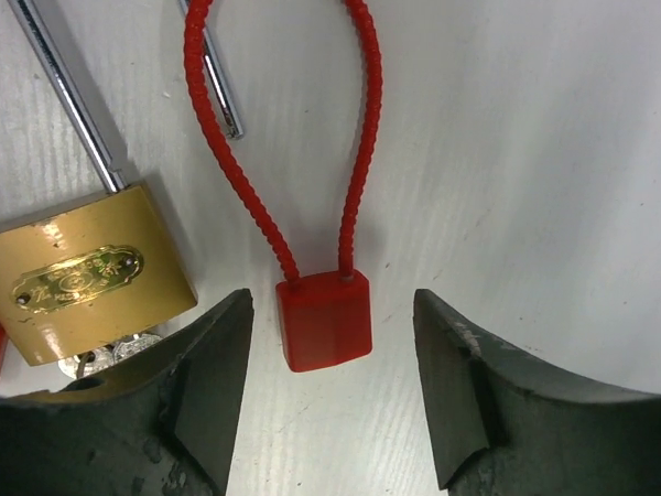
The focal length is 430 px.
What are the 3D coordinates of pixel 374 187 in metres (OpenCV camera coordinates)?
(0.016, -0.022, 0.160)

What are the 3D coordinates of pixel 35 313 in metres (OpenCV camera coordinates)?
(-0.090, 0.020, 0.132)

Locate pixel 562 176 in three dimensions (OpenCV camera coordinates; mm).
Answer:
(98, -30, 178)

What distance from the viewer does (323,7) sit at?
0.438ft

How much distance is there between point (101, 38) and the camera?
0.403 feet

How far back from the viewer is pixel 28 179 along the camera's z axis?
0.13m

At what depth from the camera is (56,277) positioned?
12.9 cm

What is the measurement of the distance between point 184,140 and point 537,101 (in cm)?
13.1

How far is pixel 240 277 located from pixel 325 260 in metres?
0.03

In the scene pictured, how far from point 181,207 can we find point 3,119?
0.179 feet

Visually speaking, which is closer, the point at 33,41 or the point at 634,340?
the point at 33,41

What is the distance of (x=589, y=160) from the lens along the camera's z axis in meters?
0.18

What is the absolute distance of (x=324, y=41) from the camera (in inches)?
5.40

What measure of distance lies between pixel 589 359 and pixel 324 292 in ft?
0.54

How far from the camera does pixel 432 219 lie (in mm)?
171

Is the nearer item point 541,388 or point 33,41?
point 541,388

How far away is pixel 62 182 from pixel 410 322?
0.14m

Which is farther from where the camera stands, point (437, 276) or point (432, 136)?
point (437, 276)

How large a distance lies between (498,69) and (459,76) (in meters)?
0.02

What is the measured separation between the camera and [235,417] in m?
0.12

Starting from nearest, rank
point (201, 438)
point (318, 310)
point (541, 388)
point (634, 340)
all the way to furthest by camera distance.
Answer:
point (541, 388) → point (201, 438) → point (318, 310) → point (634, 340)

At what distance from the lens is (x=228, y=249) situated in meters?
0.15

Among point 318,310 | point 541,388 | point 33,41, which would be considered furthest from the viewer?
point 318,310
